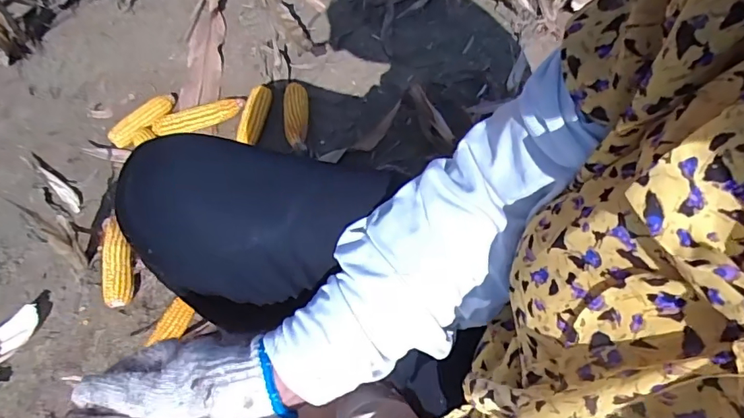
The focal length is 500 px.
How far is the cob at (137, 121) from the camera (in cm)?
100.5
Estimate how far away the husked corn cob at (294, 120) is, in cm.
99.6
